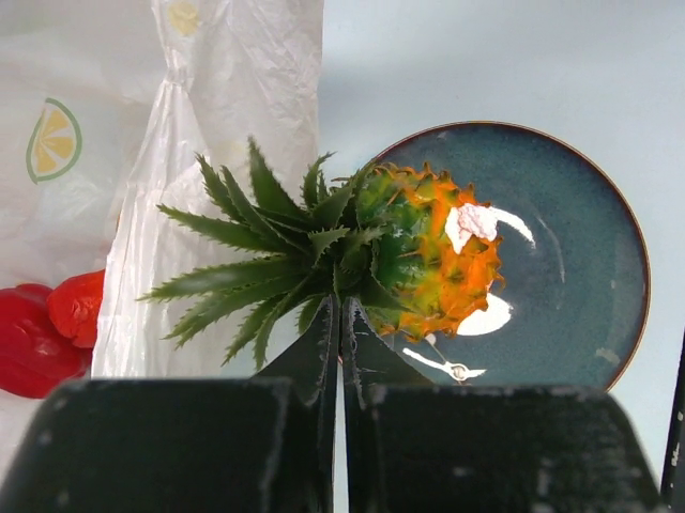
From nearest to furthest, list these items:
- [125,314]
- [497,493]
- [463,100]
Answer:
[497,493], [125,314], [463,100]

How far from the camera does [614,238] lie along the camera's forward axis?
0.269 m

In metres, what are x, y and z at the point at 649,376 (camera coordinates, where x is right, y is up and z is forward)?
(0.200, -0.081, 0.275)

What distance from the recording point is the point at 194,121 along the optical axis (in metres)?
0.177

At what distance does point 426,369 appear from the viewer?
0.973 feet

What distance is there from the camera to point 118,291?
0.165m

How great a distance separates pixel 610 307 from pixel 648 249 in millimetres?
55

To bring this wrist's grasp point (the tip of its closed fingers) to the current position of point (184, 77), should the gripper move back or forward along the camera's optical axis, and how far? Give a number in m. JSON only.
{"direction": "forward", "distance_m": 0.023}

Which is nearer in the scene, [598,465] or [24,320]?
[598,465]

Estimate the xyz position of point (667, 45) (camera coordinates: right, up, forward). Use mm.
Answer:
(225, 146, 295)

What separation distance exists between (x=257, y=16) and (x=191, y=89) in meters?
0.041

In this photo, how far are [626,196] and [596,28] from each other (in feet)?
0.414

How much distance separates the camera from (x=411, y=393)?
3.5cm

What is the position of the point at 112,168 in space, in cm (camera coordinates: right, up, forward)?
(-20.7, 7.6, 37.0)

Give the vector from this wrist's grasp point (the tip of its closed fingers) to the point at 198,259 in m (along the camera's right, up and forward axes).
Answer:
(-0.060, 0.016, 0.025)

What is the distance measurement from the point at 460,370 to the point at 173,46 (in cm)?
25.3

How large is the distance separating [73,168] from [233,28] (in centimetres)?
28.5

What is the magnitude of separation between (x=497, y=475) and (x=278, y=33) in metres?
0.191

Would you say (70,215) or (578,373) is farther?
(70,215)

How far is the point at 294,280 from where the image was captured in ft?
0.532

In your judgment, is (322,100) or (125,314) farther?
(322,100)

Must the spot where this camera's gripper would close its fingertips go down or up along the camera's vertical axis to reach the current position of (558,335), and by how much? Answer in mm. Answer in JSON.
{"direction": "down", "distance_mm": 36}

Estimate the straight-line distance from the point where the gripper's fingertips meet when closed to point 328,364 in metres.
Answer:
0.060

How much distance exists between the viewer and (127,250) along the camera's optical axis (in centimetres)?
16.8

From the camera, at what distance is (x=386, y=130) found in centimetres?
33.0

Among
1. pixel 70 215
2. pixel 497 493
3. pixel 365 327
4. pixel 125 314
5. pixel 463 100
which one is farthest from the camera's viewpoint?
pixel 70 215

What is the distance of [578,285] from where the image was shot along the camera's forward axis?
0.276 meters
